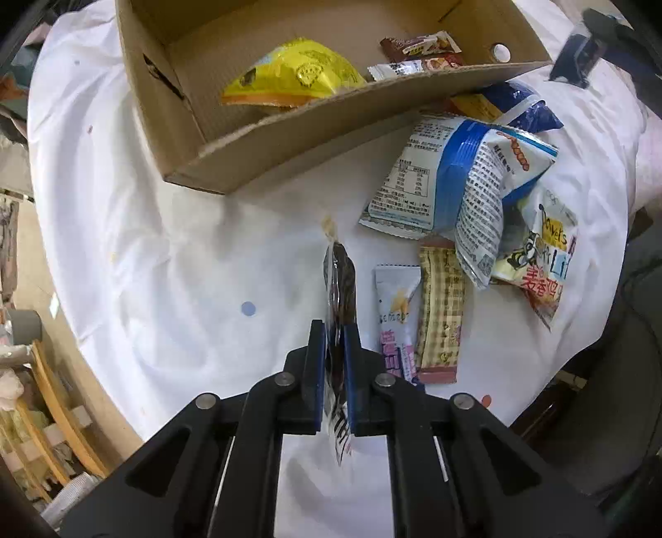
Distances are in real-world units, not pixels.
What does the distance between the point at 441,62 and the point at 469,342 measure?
0.795ft

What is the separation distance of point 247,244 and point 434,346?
142mm

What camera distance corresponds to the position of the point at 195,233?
0.541 feet

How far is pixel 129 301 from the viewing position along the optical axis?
0.519 feet

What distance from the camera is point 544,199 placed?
117 mm

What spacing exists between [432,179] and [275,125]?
0.272 feet

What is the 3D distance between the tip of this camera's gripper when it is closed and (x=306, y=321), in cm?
3.8

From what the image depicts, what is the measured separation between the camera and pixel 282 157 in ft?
0.487

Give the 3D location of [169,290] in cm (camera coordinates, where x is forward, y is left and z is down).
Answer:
(16.0, 12.1, 1.8)

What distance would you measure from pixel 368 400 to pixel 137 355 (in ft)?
0.637

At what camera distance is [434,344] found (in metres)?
0.153

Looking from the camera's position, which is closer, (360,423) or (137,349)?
(360,423)

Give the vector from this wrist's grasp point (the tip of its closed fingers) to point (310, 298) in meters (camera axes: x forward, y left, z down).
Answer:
(0.035, 0.014, -0.013)

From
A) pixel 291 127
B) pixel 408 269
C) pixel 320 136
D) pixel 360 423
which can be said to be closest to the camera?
pixel 360 423

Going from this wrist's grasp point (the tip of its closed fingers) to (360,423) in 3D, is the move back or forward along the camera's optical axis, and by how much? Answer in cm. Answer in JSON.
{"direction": "back", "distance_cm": 7.0}

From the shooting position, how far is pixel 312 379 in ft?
0.247

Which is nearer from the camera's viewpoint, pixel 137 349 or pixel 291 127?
pixel 291 127

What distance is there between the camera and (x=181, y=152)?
9.9 cm

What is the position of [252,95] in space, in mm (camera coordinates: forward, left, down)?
(121, 47, -100)

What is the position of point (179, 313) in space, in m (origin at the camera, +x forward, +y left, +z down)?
(0.159, 0.112, 0.035)

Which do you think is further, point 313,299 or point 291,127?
point 313,299

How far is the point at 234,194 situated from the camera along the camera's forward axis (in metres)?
0.167

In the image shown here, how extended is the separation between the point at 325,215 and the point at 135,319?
173 mm

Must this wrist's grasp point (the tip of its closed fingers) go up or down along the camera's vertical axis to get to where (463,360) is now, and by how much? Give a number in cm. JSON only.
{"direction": "down", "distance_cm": 3.4}

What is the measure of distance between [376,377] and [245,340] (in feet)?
0.372

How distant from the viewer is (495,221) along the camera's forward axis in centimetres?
11.3

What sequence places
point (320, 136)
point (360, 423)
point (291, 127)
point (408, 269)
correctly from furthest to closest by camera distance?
point (408, 269) → point (320, 136) → point (291, 127) → point (360, 423)
